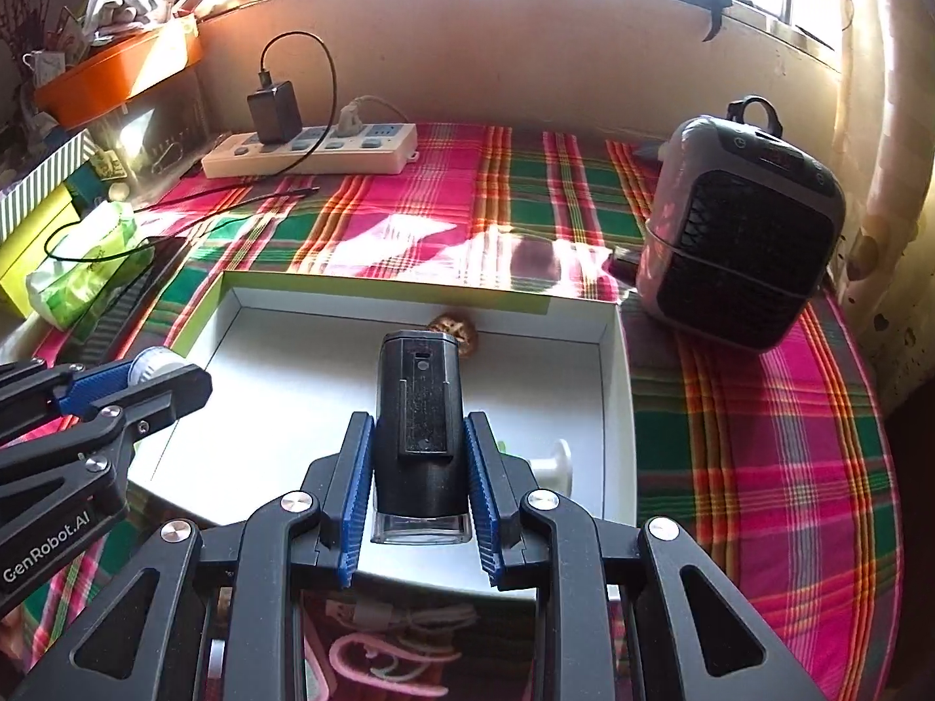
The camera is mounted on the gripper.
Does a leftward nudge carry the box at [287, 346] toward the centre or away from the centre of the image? away from the centre
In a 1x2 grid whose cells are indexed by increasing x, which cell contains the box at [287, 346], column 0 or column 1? column 0
